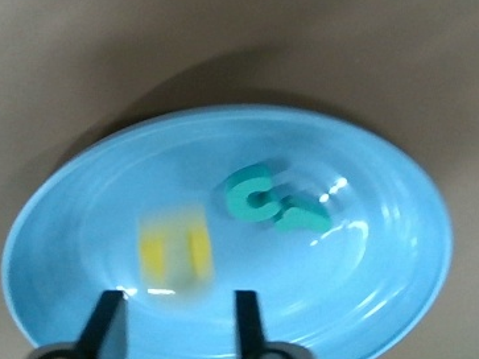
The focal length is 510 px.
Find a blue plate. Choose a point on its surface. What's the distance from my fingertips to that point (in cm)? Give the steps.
Where the fingertips would meet: at (179, 319), depth ~ 16.4 cm
Blue plate: at (343, 291), depth ~ 26.1 cm
Forward = object depth - fingertip depth = 26.1 - 16.4 = 9.7 cm
Right of the fingertips ~ 7.8 cm
Down from the fingertips ~ 2.2 cm
Distance = sqrt(forward**2 + right**2 + down**2) = sqrt(9.7**2 + 7.8**2 + 2.2**2) = 12.6 cm
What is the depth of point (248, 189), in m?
0.215
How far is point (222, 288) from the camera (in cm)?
25.7
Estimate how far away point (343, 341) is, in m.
0.271
